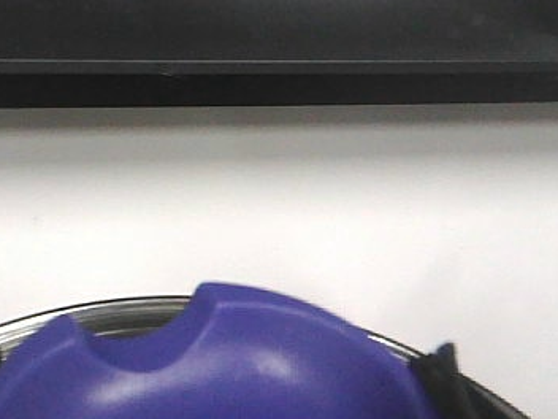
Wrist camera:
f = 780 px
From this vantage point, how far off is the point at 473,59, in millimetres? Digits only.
416
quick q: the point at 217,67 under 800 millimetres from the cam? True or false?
true
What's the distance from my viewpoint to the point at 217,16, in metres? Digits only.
0.379
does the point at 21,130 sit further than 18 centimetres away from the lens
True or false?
true
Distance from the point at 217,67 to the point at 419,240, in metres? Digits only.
0.201
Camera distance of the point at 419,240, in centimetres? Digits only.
50.1
